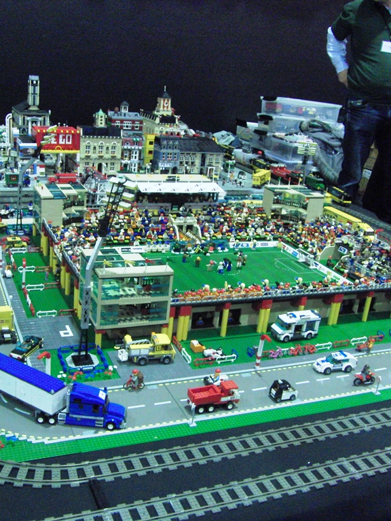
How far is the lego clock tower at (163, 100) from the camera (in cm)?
415.0
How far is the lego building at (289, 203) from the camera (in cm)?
268.8
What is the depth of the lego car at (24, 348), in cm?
152.7
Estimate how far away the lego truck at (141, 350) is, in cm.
155.2
